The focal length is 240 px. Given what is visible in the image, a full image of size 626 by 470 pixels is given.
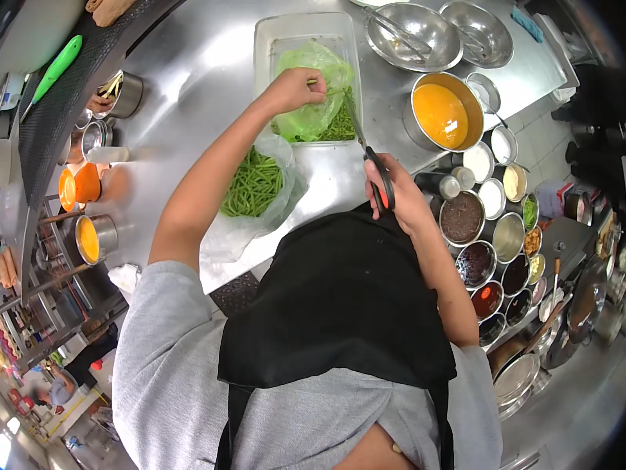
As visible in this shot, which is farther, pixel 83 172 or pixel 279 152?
pixel 83 172

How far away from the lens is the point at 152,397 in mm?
126

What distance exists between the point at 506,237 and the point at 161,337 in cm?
93.9

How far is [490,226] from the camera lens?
60.8cm

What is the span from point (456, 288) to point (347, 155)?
41.3 cm

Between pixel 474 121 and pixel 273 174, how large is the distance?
522 millimetres

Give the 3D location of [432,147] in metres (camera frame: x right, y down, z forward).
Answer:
(0.313, -0.226, 0.542)

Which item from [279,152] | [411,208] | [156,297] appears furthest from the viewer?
[279,152]

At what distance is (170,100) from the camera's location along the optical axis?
58.3cm

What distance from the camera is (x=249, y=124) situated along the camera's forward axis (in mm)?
339

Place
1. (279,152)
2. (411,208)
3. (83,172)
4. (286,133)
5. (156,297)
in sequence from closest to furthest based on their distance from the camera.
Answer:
(156,297) → (411,208) → (279,152) → (286,133) → (83,172)

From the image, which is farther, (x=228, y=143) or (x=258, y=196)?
(x=258, y=196)

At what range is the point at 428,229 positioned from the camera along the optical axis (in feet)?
1.07

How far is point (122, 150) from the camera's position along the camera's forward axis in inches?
24.17

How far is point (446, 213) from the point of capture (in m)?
0.58

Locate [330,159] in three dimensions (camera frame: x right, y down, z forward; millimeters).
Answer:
(48, -196, 606)

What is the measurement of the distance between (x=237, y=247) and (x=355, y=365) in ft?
1.34

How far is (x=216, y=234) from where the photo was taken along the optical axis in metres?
0.51

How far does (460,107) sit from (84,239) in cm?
135.4

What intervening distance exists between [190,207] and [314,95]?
29.1 centimetres

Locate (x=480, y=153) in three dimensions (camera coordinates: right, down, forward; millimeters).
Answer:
(492, -236, 549)

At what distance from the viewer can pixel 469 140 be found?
0.48 m
